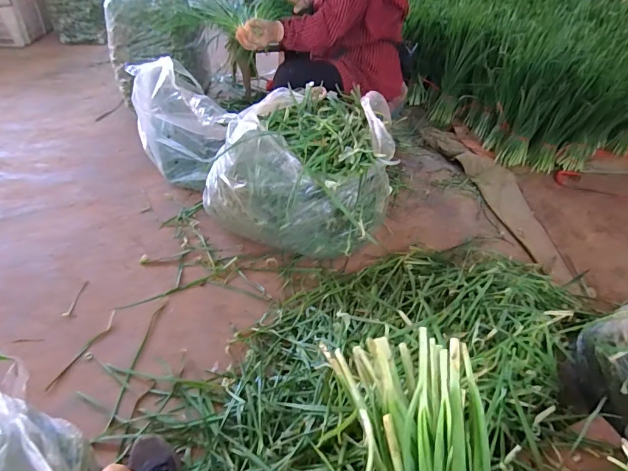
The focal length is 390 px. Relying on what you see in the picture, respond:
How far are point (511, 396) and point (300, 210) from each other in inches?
23.80

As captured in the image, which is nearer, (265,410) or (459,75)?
(265,410)

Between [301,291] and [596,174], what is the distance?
52.67 inches

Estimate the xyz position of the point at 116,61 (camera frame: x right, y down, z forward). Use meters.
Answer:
(-0.792, -0.699, 1.554)

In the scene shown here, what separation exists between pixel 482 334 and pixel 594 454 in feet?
0.835

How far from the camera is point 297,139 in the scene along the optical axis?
937 millimetres

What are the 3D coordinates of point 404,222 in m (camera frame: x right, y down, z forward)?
(0.317, -0.046, 1.359)

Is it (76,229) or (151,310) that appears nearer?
(151,310)

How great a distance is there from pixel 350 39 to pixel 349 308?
0.891 metres

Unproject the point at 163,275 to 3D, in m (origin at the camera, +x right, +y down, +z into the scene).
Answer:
(-0.429, 0.116, 1.109)

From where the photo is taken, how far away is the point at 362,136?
94.8 cm

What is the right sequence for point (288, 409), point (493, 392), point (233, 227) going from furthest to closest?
point (233, 227) > point (288, 409) > point (493, 392)

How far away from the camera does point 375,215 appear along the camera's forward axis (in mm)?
1103

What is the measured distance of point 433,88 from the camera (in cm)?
194.7

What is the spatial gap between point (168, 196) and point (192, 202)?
8.1 centimetres

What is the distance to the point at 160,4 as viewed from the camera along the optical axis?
4.783 ft

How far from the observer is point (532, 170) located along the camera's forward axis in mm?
1581

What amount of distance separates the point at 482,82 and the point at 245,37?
1.073 m

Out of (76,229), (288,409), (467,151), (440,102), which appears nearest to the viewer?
(288,409)

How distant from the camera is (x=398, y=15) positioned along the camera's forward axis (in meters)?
1.281

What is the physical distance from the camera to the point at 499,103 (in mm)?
1586

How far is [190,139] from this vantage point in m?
1.410

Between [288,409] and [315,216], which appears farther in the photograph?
[315,216]
